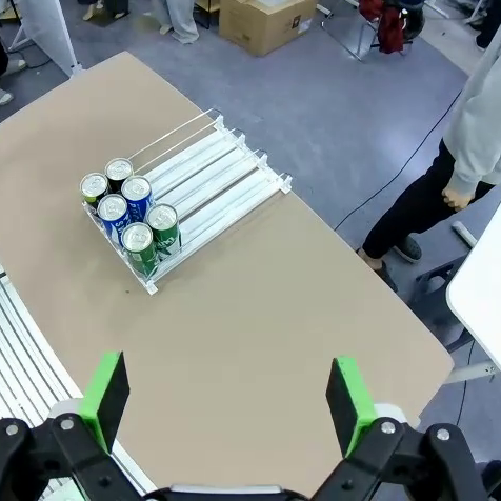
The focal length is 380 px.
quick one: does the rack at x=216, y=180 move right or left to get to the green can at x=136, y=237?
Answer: left
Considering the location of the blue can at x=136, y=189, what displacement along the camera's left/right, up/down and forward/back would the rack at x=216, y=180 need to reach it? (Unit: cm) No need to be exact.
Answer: 14 to the left, 5 down, 18 back
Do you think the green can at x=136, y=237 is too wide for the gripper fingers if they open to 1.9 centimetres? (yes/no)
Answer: yes
